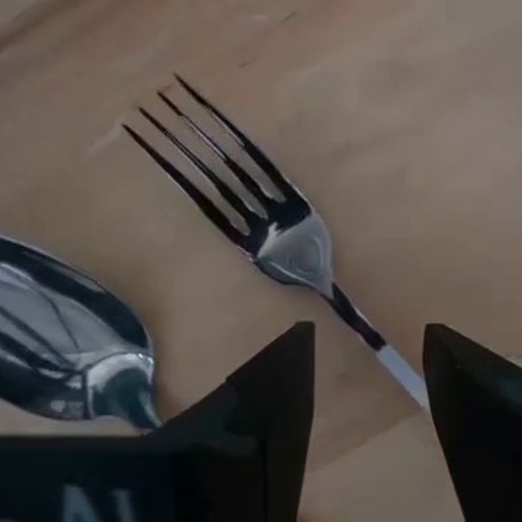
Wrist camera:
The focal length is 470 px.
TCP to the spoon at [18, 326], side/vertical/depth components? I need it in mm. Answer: 88 to the left; 2 up; 6 forward
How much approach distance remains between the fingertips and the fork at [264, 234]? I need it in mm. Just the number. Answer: 19
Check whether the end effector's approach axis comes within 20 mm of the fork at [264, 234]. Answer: No
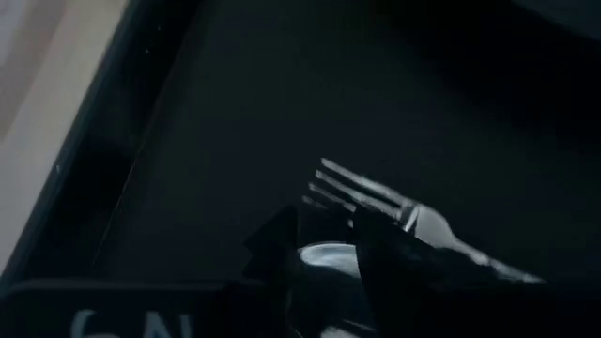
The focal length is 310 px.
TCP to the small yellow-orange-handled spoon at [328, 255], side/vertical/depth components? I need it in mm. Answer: 1 to the left; 14 down; 2 forward
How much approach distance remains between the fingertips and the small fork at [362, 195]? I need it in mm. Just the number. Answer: 12
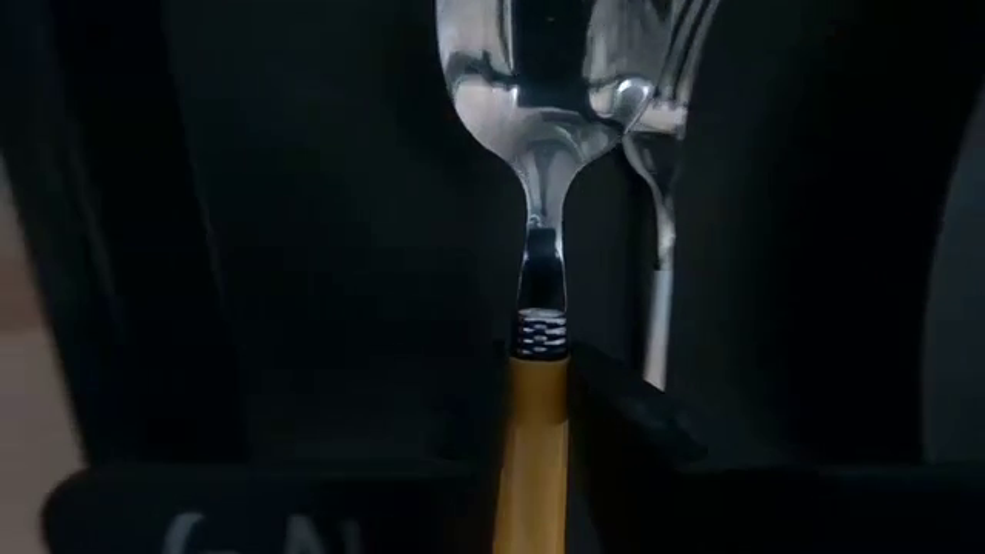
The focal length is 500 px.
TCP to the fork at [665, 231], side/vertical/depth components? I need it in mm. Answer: 37 to the right; 21 up; 39 forward
